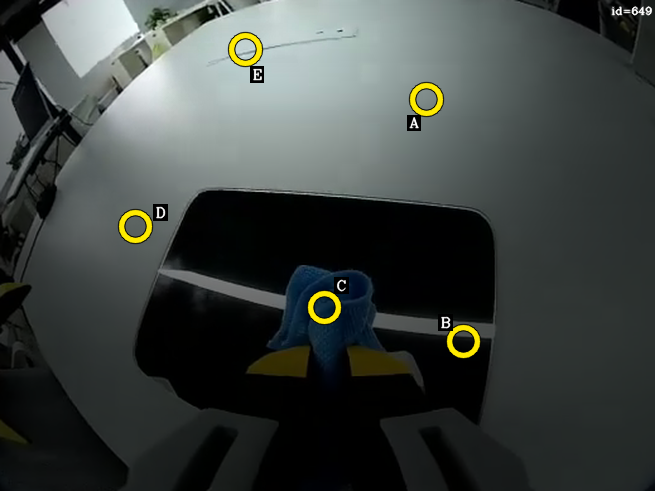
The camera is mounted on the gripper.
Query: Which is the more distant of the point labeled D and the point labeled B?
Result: the point labeled D
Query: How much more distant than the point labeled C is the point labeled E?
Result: 278 mm
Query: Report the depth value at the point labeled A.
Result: 216 mm
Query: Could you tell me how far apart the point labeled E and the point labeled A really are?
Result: 382 mm
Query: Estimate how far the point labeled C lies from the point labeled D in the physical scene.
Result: 226 mm
